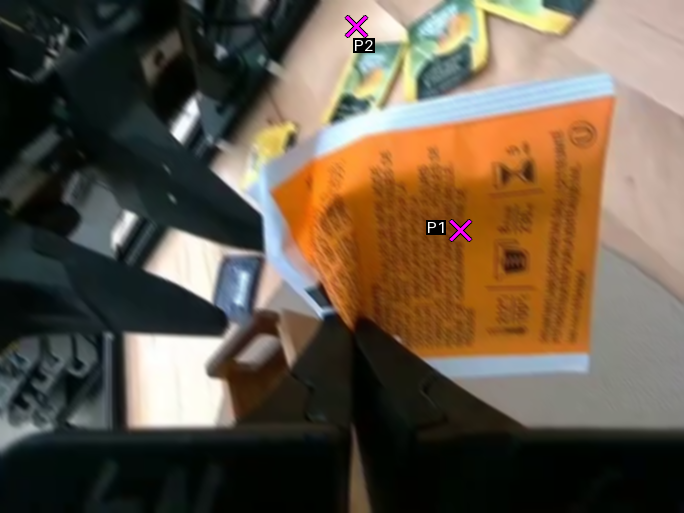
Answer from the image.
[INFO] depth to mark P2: 41 centimeters
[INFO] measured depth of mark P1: 10 centimeters
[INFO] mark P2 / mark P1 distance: 37 centimeters
